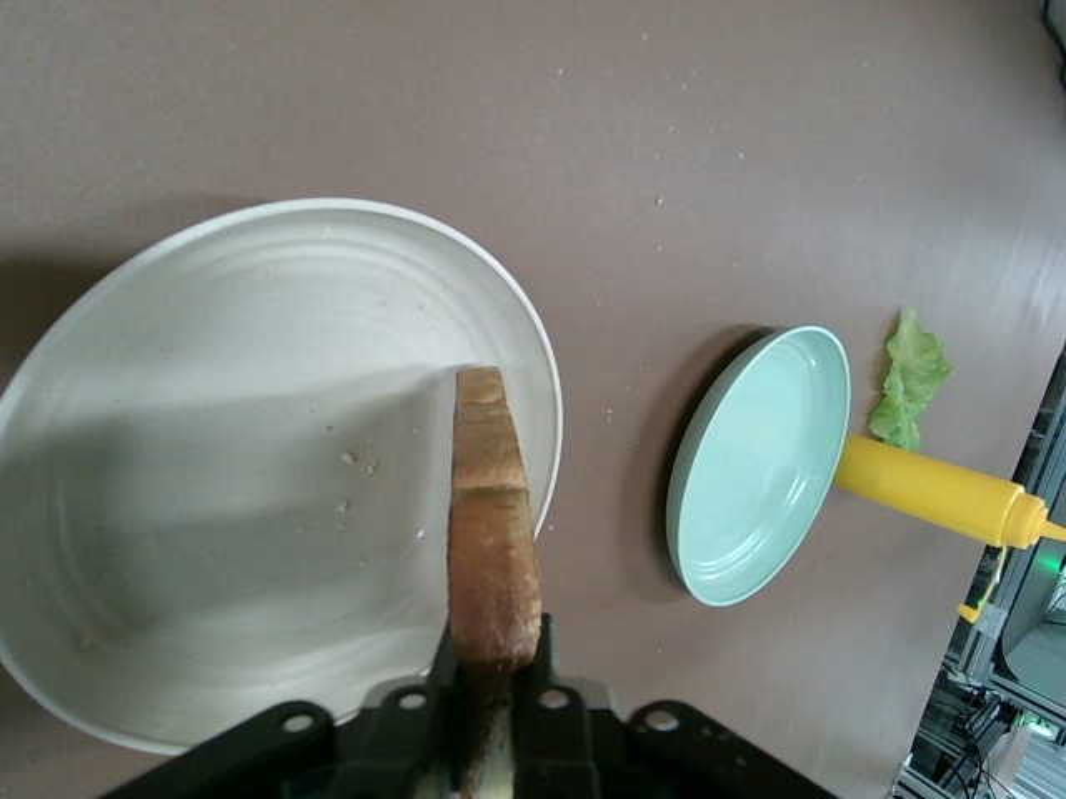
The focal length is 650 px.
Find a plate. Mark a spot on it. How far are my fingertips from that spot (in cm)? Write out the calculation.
Where the fingertips would meet: at (498, 650), depth: about 16.4 cm
Plate: at (760, 448), depth: about 46.7 cm
Ahead = object depth - fingertip depth = 46.7 - 16.4 = 30.3 cm
Right of the fingertips: about 17.1 cm
Down from the fingertips: about -3.2 cm
Straight-line distance = sqrt(ahead^2 + right^2 + down^2) = sqrt(30.3^2 + 17.1^2 + (-3.2)^2) = 34.9 cm
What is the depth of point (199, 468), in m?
0.210
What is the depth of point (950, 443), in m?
0.818
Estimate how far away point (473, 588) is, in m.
0.125
